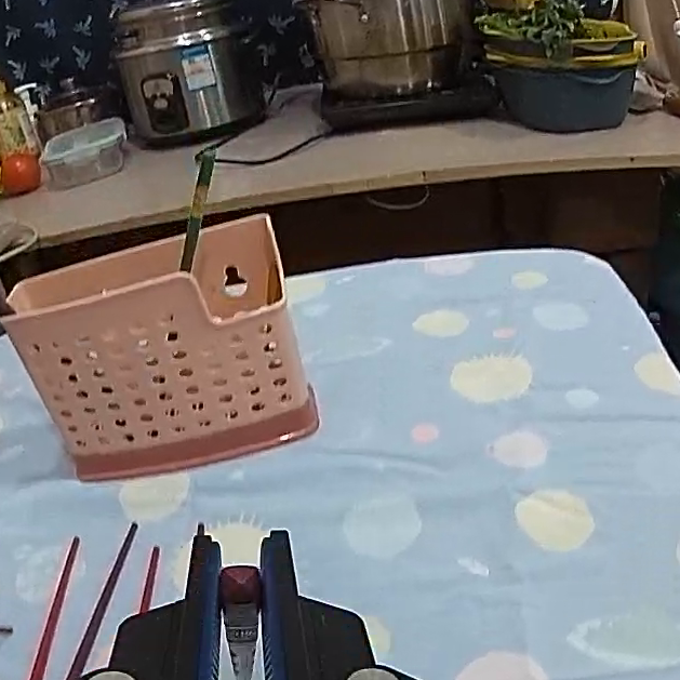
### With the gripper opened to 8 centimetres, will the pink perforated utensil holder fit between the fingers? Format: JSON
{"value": false}

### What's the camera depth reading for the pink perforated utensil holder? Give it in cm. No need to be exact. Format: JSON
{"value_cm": 43}

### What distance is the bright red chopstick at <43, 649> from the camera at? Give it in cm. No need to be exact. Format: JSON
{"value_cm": 37}

